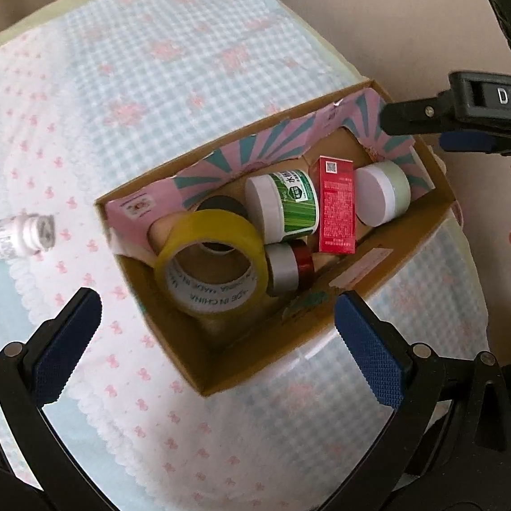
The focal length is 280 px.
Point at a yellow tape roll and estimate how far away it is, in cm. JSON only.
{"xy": [200, 299], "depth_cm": 24.9}
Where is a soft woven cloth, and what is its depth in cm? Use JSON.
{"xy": [160, 66], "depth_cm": 34.2}
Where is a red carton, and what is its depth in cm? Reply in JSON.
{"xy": [332, 176], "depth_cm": 27.1}
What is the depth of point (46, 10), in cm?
38.8
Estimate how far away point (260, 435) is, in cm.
23.6
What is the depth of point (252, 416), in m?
0.244
